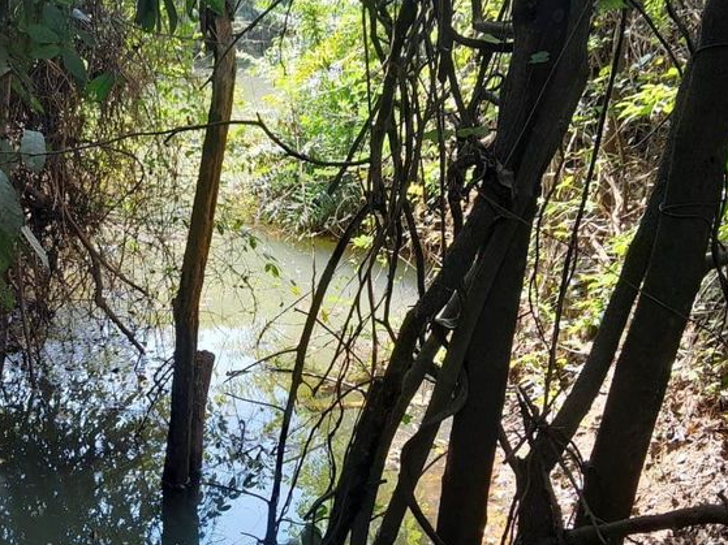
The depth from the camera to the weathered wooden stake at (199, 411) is 4.75 metres.
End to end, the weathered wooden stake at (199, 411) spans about 0.54 metres.
